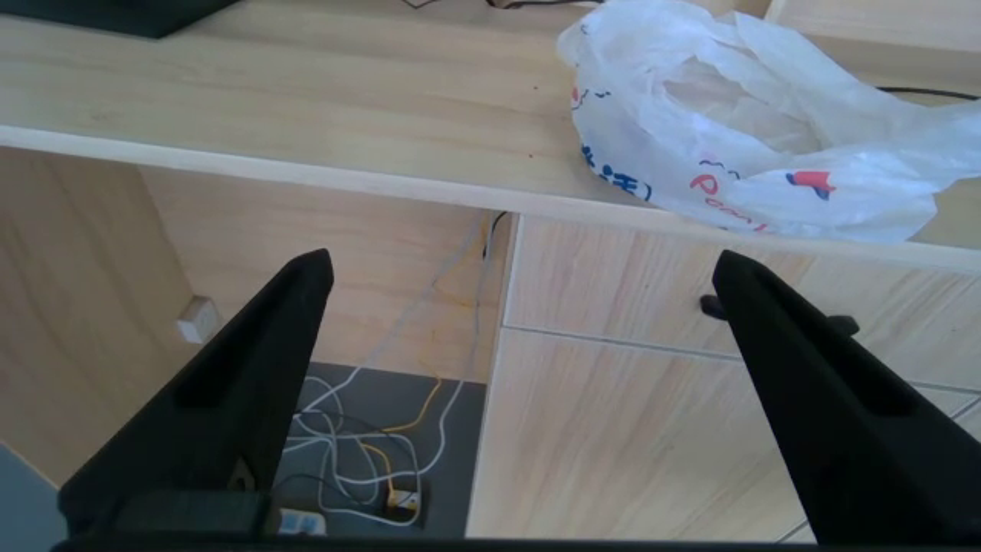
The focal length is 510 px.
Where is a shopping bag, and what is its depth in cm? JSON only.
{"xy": [751, 108], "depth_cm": 48.8}
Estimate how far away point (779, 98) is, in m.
0.48
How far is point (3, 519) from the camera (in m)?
1.07
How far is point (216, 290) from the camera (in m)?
1.22
